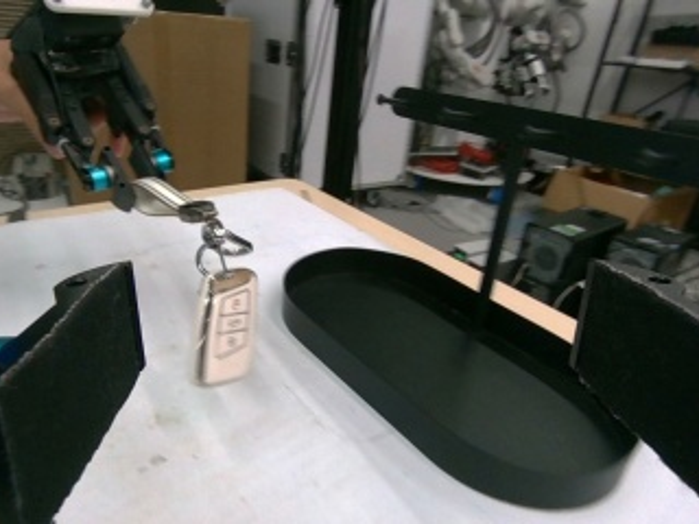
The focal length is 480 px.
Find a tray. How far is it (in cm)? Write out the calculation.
Location: (477, 391)
Edge pixels: (285, 283), (622, 473)
Size in pixels = √((622 - 285)² + (473 - 283)²) = 387 px
Actual size ≈ 29.1 cm
Depth = focal length × actual size / size in pixels = 480 × 29.1 / 387 = 36.1 cm
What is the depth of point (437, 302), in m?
0.458
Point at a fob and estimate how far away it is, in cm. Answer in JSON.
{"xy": [230, 287], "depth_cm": 29.0}
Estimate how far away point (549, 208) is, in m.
2.649
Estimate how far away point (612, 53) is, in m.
2.931
